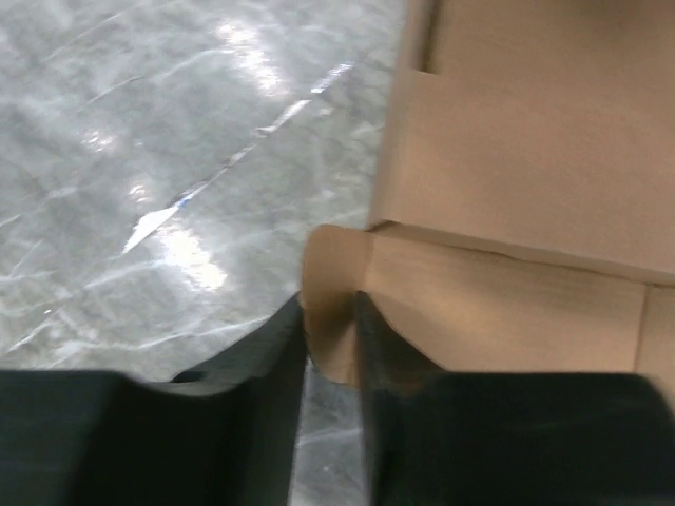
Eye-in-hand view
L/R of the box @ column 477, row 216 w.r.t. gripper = right
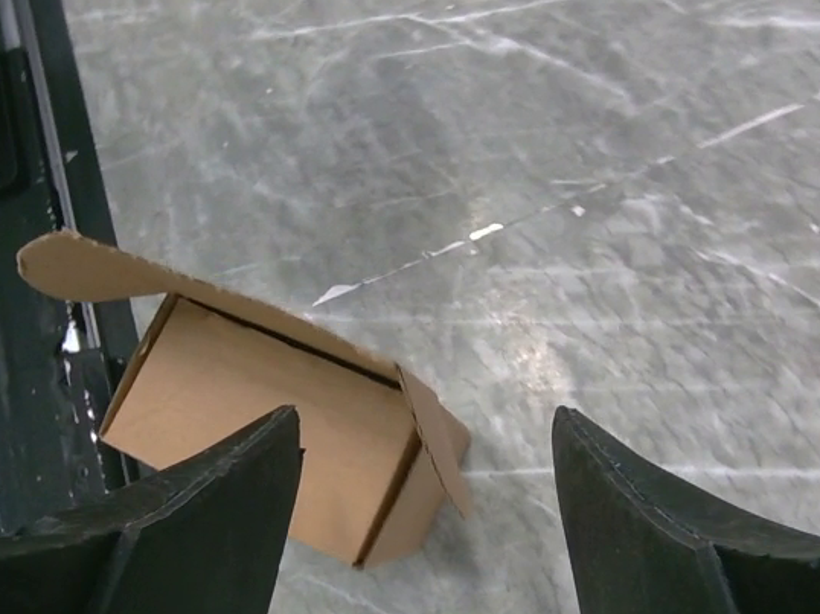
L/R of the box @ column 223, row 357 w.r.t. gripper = left
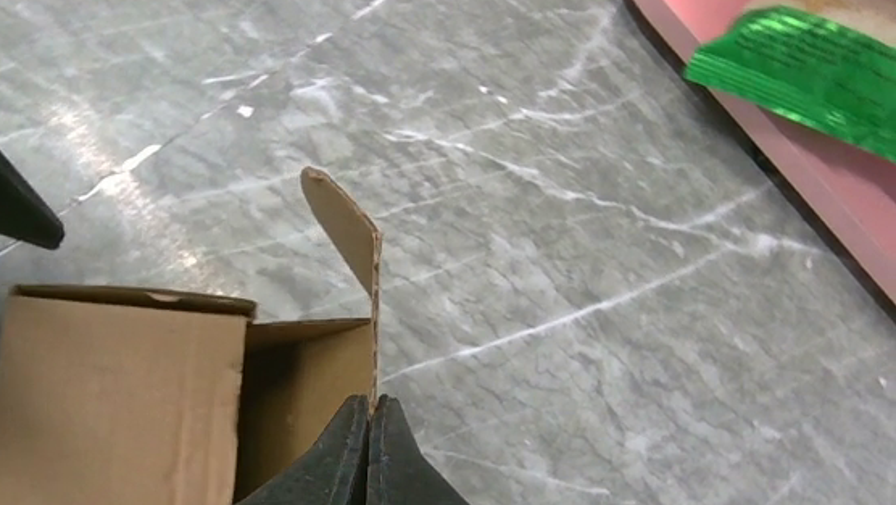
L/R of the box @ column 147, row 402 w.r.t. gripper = left
